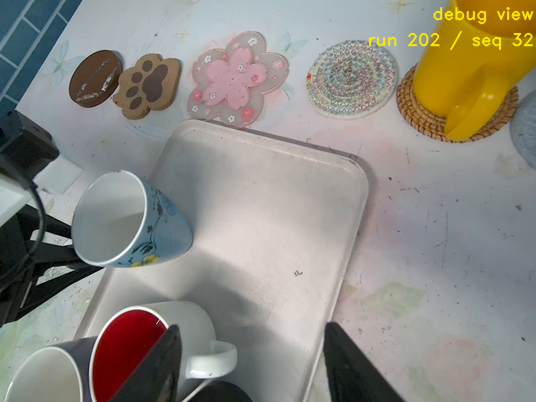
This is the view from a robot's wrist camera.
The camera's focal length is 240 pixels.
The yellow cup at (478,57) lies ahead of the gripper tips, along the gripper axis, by 144 millimeters.
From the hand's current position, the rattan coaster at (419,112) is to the right.
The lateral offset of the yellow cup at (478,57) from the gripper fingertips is 176 millimeters to the right.
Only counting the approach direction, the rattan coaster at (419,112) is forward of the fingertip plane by 215 millimeters.
